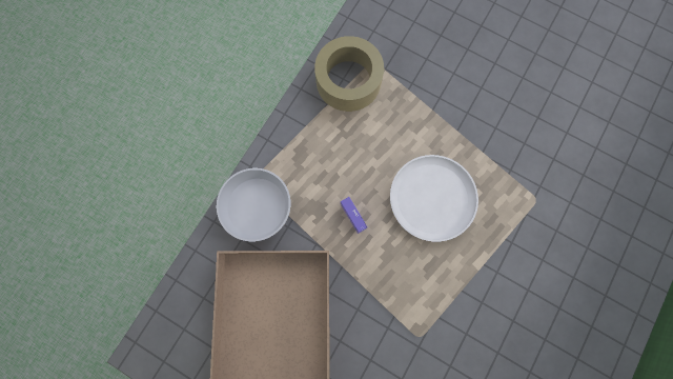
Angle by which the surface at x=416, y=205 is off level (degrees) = 0
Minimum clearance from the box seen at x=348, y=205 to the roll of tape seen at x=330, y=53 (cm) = 15
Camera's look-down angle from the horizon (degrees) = 78
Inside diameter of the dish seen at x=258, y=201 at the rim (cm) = 11
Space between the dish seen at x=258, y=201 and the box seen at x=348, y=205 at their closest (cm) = 8
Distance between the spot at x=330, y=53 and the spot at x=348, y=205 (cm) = 26
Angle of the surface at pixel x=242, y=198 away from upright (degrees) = 90
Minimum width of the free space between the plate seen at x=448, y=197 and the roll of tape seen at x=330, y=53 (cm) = 12
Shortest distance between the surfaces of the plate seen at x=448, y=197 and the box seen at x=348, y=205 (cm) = 5
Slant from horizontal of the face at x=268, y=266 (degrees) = 0
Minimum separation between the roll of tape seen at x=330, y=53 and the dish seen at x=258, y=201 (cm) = 16
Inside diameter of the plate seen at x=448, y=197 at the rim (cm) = 14
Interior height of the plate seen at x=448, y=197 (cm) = 1
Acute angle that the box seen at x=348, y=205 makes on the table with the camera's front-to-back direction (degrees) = 30
